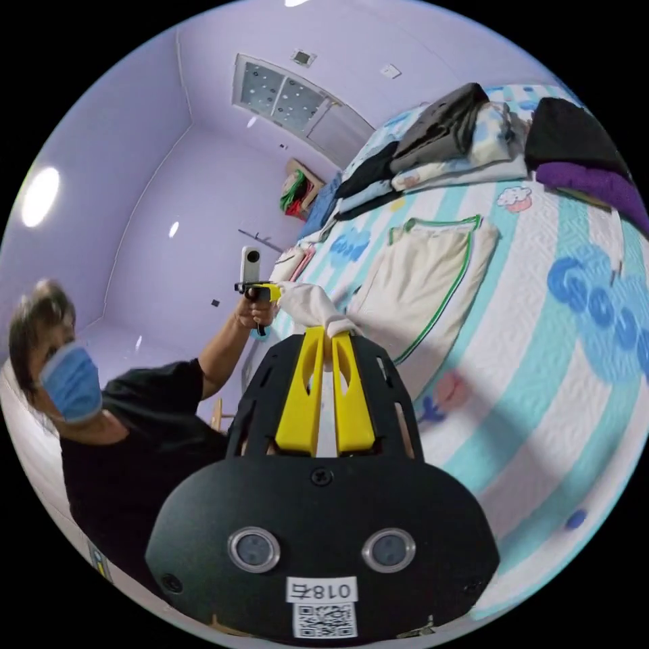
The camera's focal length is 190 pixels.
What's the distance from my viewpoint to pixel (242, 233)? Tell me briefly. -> It's 2.57 metres away.
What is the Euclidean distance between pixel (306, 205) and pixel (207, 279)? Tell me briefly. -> Straight line: 1.85 metres.
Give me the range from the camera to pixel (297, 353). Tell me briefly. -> Maybe 0.10 metres.
